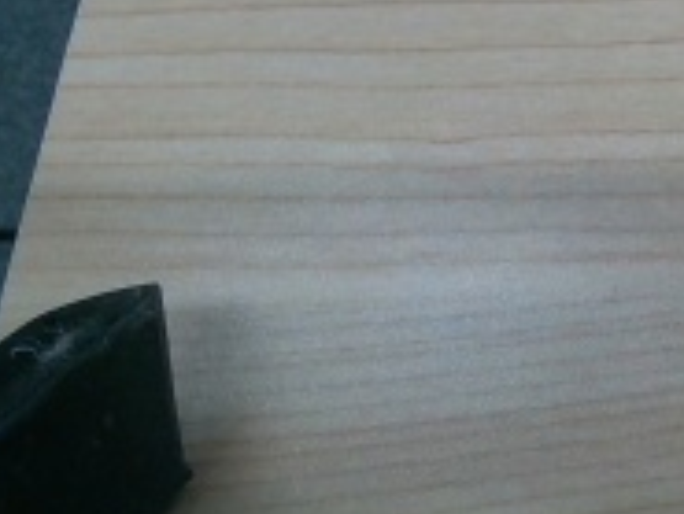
Looking through the camera, the spot at <219, 441> is about 10 cm away.
The camera sees the spot at <342, 35> at a depth of 13 cm.
Between the spot at <645, 386> and the spot at <219, 441>, the distance is 5 cm.
The z-distance from the camera to the spot at <478, 464> is 9 cm.
The spot at <64, 471> is at a depth of 7 cm.
The direct distance between the spot at <271, 478> and the spot at <464, 456> works out to 2 cm.
